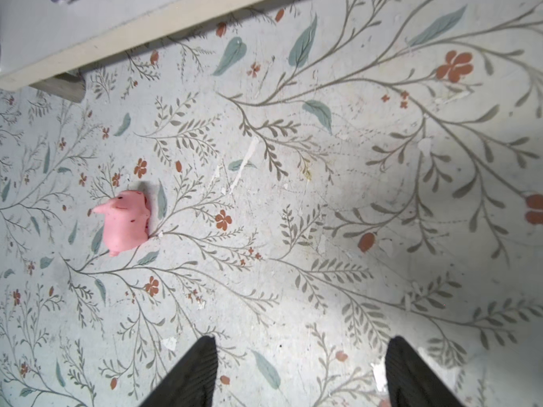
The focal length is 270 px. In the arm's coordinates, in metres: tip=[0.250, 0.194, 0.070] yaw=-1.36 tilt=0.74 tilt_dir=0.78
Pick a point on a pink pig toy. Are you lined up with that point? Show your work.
Pink pig toy: at (125, 211)
Spot straight below the gripper: (347, 309)
Gap right in the image ≈ -0.166 m
Gap up in the image ≈ 0.057 m
Image right, in the arm's axes = (cos(yaw), sin(yaw)) = (cos(-1.36), sin(-1.36)) = (0.209, -0.978)
Image up, in the arm's axes = (-sin(yaw), cos(yaw)) = (0.978, 0.209)
Move = gap right × image right + gap up × image up = -0.166 × (0.209, -0.978) + 0.057 × (0.978, 0.209) = (0.021, 0.174) m
Target = tip + move = (0.250, 0.194) + (0.021, 0.174) = (0.271, 0.368) m
Distance to move = √(0.021² + 0.174²) = 0.175 m
Lined up (within 0.02 m)? 0.175 ≥ 0.02, so no
